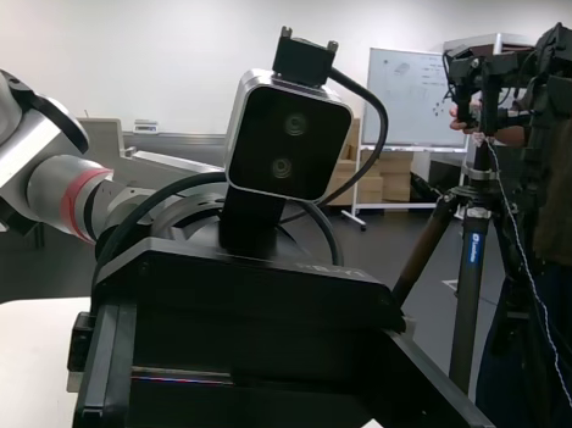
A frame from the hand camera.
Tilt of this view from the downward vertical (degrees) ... 77
